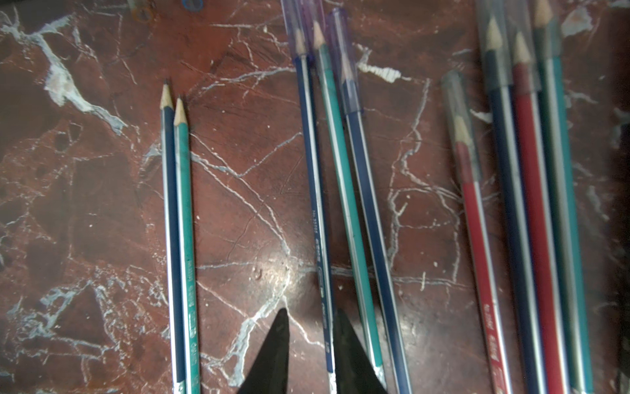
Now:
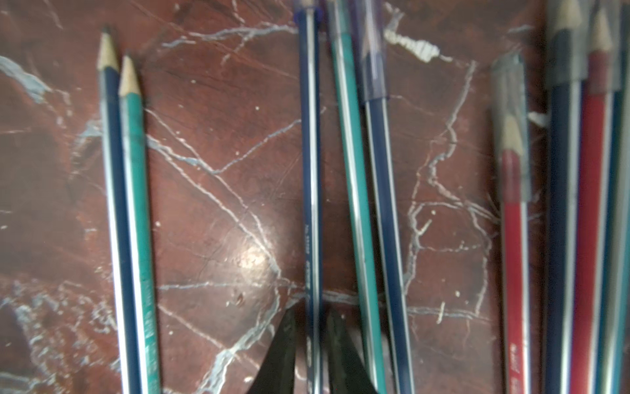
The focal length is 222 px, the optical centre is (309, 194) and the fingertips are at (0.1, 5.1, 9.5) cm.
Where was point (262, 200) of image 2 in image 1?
[274, 195]
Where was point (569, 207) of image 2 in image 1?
[514, 184]
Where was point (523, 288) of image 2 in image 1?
[486, 254]
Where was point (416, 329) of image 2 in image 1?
[403, 296]
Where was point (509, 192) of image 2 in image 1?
[464, 175]
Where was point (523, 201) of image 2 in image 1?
[475, 181]
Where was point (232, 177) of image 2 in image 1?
[251, 178]
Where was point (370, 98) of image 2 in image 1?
[348, 112]
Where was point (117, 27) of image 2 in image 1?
[172, 79]
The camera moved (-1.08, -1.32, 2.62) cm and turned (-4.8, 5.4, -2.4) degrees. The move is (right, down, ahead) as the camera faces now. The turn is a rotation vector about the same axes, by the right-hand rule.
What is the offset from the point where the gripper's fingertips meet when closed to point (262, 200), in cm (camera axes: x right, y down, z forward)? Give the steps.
Match in image 1: (274, 195)
Lens distortion: small
Corrected for the turn = (274, 195) rotated by (4.8, -5.4, 2.4) degrees = (252, 174)
Disparity in y = 174 - 200 = -26 px
Pixels from centre = 174 - 194 = -20 px
Depth = (focal length * move down - pixels from centre * move ahead) / disparity = (222 * (-1.32) - (-20) * 2.62) / (-26) = (-293.04 - (-52.4)) / (-26) = -240.64 / (-26) = 9.3 cm
Right of the camera = (x - centre x) * depth / focal length = (262 - 309) * 9.3 / 222 = -2.0 cm
Down from the camera = (y - centre y) * depth / focal length = (200 - 194) * 9.3 / 222 = 0.3 cm
From the fingertips = (right, down, depth) - fingertips = (-2.0, 0.3, 9.3) - (0.1, 5.1, 9.5) = (-2.1, -4.8, -0.2) cm
Between the fingers? no
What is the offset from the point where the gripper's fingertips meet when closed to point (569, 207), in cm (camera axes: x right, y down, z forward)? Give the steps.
Match in image 1: (514, 184)
Lens distortion: small
Corrected for the turn = (514, 184) rotated by (4.8, -5.4, 2.4) degrees = (480, 174)
Disparity in x = 480 - 569 = -89 px
Pixels from centre = 480 - 309 = 171 px
Depth = (focal length * move right - pixels from centre * move ahead) / disparity = (222 * (-1.08) - 171 * 2.62) / (-89) = (-239.76 - 448.02) / (-89) = -687.78 / (-89) = 7.7 cm
Right of the camera = (x - centre x) * depth / focal length = (569 - 309) * 7.7 / 222 = 9.0 cm
Down from the camera = (y - centre y) * depth / focal length = (207 - 194) * 7.7 / 222 = 0.5 cm
From the fingertips = (right, down, depth) - fingertips = (9.0, 0.5, 7.7) - (0.1, 5.1, 9.5) = (8.9, -4.6, -1.8) cm
Between the fingers? no
